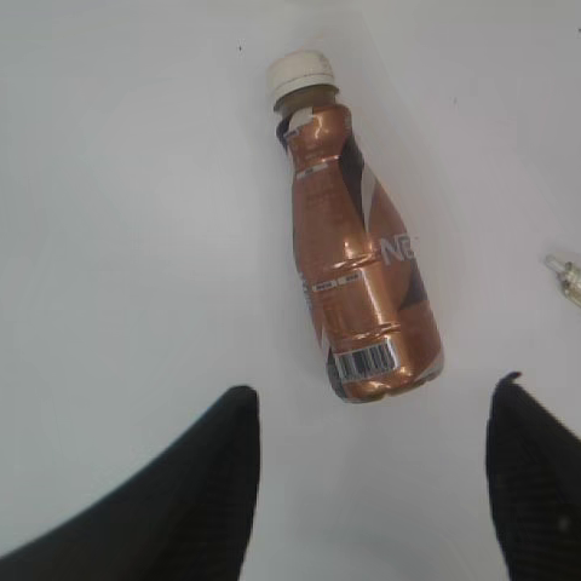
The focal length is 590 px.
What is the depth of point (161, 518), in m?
0.074
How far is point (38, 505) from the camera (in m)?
0.302
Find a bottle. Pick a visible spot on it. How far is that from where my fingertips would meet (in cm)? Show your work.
Where the fingertips would meet: at (373, 427), depth ≈ 12.0 cm
Bottle: at (363, 287), depth ≈ 26.3 cm
Forward = object depth - fingertip depth = 26.3 - 12.0 = 14.3 cm
Right of the fingertips ≈ -0.2 cm
Down from the fingertips ≈ -2.4 cm
Total distance = sqrt(forward^2 + right^2 + down^2) = sqrt(14.3^2 + (-0.2)^2 + (-2.4)^2) = 14.5 cm
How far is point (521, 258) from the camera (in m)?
0.328
